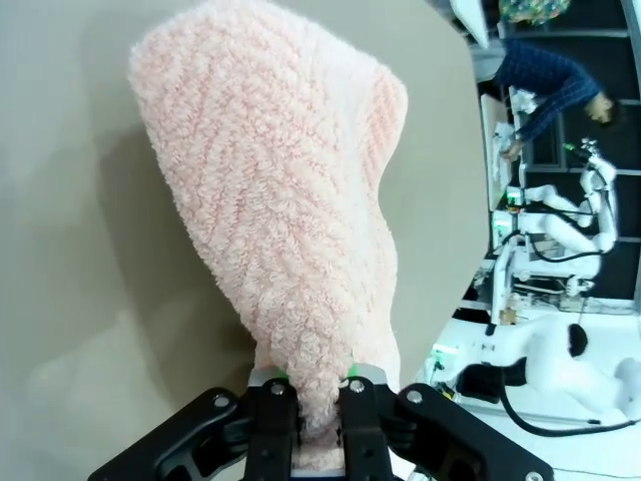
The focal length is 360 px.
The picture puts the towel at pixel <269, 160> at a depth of 9.9cm.
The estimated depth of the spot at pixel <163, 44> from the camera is 9.1cm.
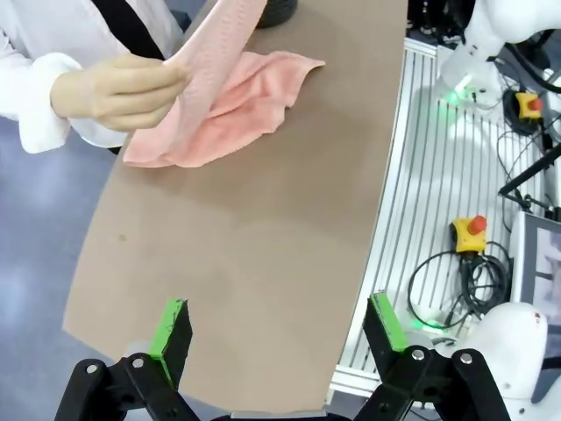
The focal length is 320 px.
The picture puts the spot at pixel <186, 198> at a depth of 64.1cm.
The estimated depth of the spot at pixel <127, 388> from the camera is 9.3cm.
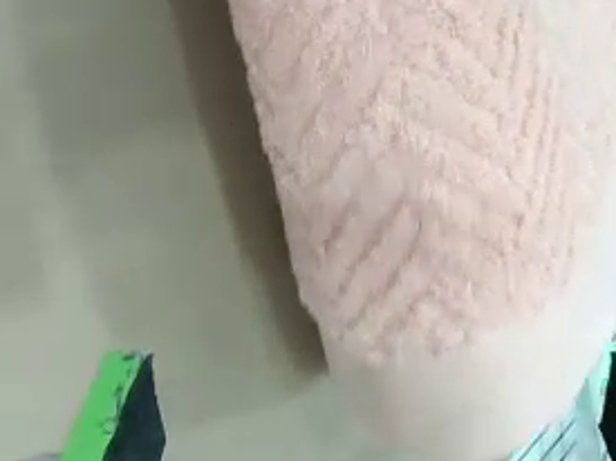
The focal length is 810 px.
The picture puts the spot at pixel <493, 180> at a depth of 18.3cm.
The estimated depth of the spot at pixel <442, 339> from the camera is 18.7cm.
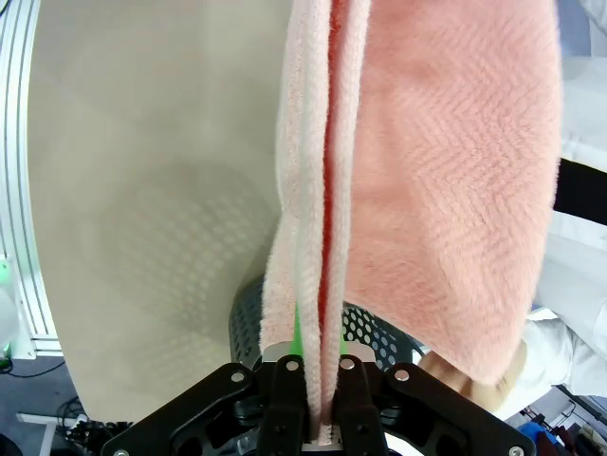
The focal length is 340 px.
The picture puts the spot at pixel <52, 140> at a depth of 37.6cm.
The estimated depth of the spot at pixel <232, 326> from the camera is 51.4cm.
